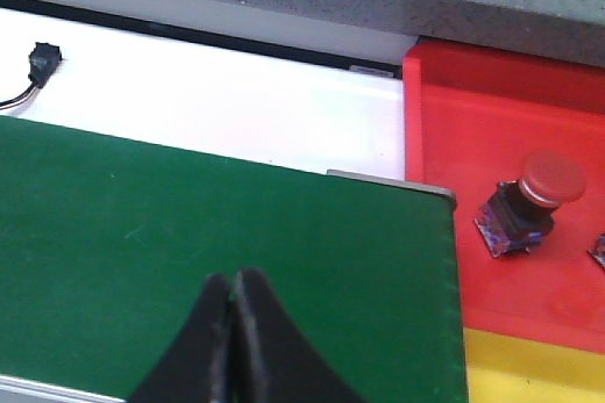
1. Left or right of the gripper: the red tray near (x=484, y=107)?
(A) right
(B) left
A
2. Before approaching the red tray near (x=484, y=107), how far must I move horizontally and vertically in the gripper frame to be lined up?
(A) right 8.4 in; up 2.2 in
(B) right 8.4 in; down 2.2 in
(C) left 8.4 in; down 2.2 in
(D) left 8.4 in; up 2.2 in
B
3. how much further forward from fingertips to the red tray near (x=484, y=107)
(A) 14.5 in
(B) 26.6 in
A
